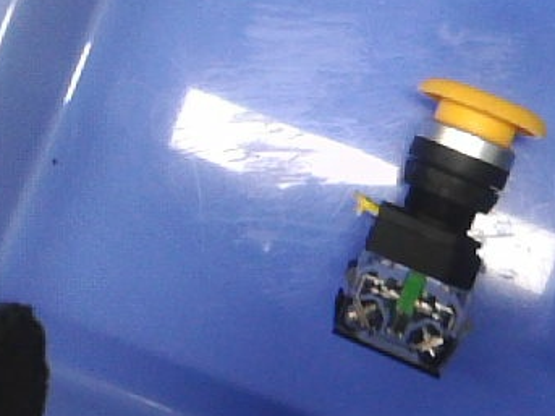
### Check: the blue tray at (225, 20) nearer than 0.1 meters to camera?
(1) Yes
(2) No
(2) No

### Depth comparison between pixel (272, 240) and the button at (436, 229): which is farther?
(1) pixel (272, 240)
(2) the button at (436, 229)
(1) pixel (272, 240)

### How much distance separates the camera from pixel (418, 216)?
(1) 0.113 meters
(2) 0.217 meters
(2) 0.217 meters

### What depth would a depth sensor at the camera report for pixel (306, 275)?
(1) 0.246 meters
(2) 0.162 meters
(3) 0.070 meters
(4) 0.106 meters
(1) 0.246 meters

